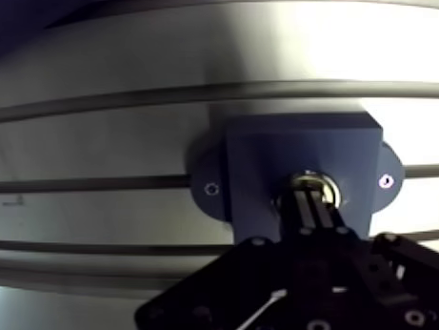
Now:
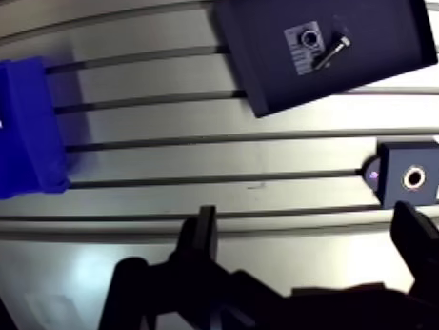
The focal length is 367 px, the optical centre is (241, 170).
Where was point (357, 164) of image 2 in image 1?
[177, 166]
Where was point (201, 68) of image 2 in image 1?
out of view
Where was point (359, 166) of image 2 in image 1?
[181, 169]
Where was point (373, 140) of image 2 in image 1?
[203, 112]
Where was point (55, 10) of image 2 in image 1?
out of view
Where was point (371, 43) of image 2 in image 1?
out of view
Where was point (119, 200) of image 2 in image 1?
out of view
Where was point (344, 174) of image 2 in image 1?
[156, 184]
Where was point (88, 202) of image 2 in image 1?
out of view
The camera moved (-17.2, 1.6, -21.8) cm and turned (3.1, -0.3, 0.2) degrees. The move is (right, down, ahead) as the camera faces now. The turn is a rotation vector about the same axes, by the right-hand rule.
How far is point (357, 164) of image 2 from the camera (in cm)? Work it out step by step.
In image 1: (177, 166)
Lens distortion: too large to triangulate
Depth by eye ≈ 41.8 cm
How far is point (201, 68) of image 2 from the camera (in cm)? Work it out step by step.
In image 1: out of view, so can't triangulate
Depth by eye ≈ 37.7 cm
